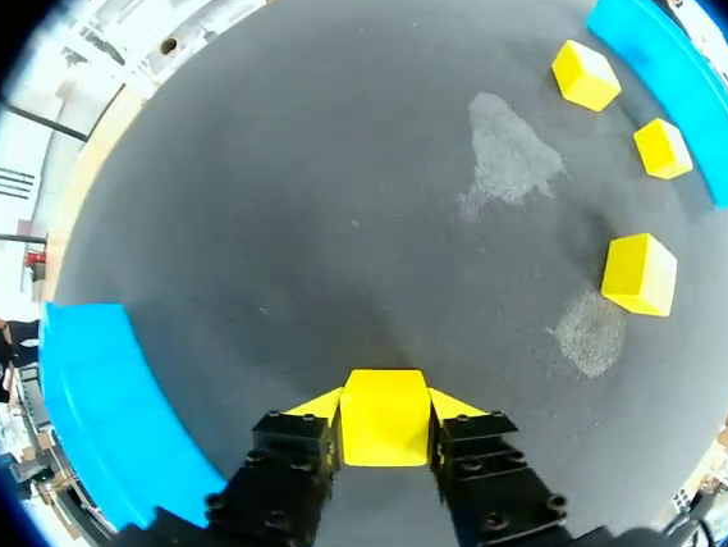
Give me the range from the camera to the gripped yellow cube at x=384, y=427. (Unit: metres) 0.08 meters
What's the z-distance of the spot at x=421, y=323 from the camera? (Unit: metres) 0.11 meters
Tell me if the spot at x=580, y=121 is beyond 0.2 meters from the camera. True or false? false
